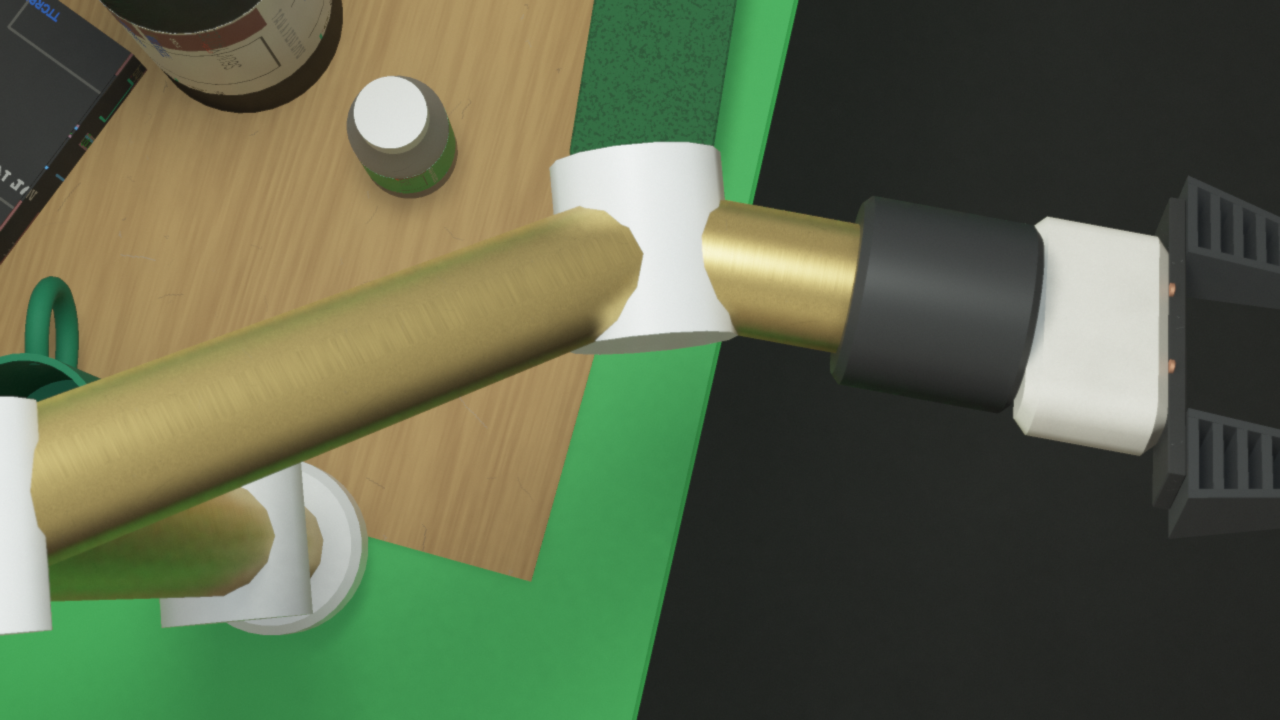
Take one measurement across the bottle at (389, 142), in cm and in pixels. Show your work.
Real size ≈ 4.1 cm
Edges: (359, 158), (446, 115)
Size in pixels = √((446 − 359)² + (158 − 115)²) = 97 px
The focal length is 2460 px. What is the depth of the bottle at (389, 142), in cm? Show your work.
Distance from the camera = focal length × real size / size in pixels = 2460 × 4.1 / 97 = 104.0 cm
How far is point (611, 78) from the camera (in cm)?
106.6
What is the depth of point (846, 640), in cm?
185.4
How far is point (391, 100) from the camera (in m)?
1.014
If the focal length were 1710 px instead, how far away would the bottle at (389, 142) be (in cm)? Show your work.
Distance from the camera = focal length × real size / size in pixels = 1710 × 4.1 / 97 = 72.3 cm
